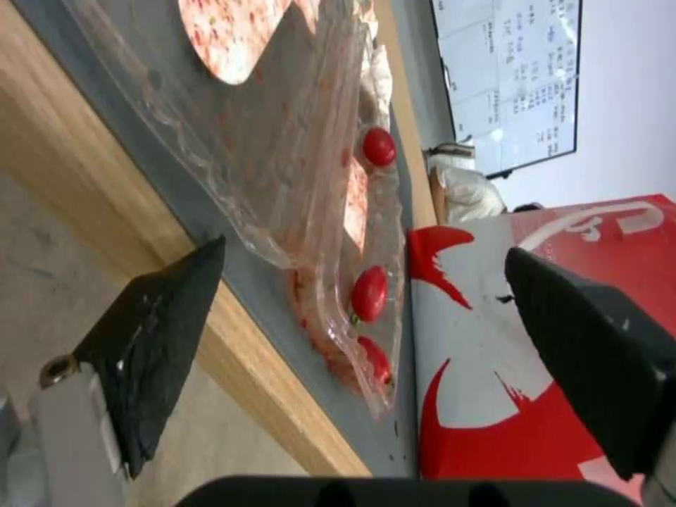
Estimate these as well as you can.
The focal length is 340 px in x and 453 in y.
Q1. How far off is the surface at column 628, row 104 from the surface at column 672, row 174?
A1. 70.4 centimetres

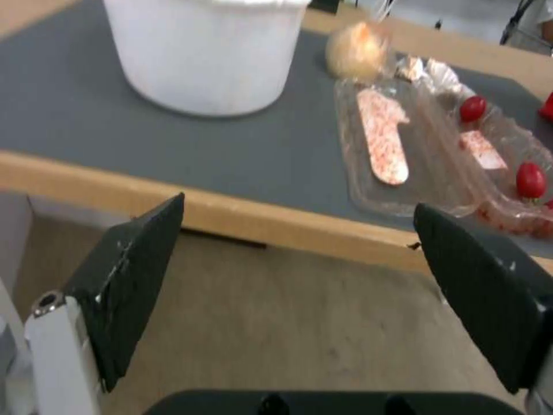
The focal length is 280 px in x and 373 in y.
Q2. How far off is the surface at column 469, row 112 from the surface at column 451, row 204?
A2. 17.2 centimetres

